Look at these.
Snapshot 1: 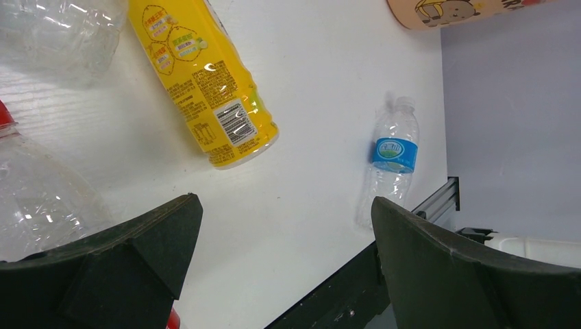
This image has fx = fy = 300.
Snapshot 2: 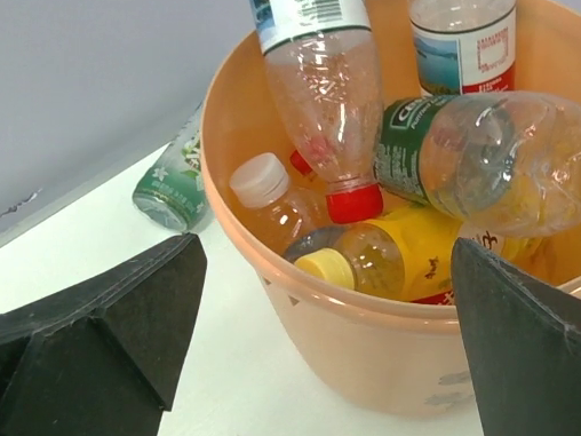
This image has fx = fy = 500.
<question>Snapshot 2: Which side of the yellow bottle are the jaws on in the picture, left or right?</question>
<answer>left</answer>
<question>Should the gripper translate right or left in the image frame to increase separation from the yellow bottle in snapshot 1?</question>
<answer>right</answer>
